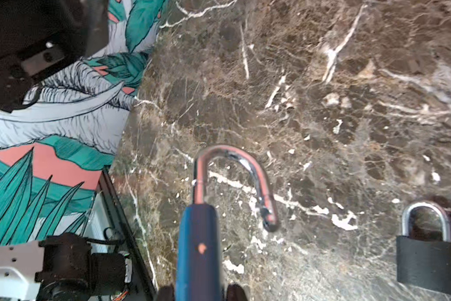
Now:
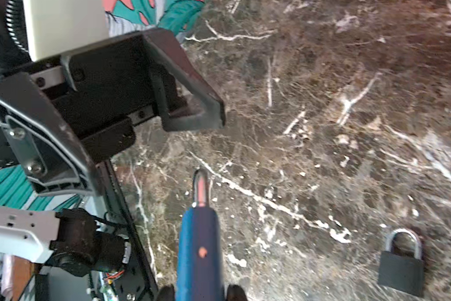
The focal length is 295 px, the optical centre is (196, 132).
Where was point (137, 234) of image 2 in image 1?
[137, 249]
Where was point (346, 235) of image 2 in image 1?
[351, 220]
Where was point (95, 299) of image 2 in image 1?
out of view
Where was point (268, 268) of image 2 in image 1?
[268, 272]
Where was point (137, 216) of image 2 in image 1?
[136, 228]
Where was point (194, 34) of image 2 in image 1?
[167, 20]
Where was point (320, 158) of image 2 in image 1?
[309, 128]
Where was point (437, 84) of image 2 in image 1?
out of view
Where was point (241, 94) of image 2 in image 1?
[218, 73]
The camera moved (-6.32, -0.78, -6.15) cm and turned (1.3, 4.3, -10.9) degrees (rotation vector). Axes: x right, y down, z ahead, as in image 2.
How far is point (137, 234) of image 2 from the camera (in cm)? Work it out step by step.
Same point in image 1: (137, 249)
Lens distortion: small, but non-square pixels can throw off triangulation
Depth ~ 56.6 cm
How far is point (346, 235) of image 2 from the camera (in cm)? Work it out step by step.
Same point in image 1: (351, 220)
Lens distortion: small, but non-square pixels can throw off triangulation
Depth ~ 30.2 cm
